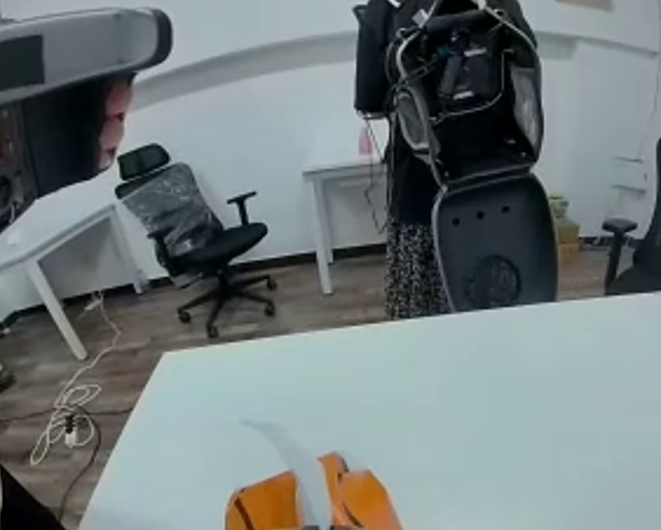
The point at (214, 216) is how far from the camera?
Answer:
7.6 feet.
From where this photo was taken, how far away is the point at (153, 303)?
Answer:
8.0 feet.
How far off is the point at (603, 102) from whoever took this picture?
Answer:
6.5 feet.
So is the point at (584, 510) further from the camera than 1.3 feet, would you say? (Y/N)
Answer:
N.
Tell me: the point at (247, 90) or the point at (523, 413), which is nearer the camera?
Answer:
The point at (523, 413).
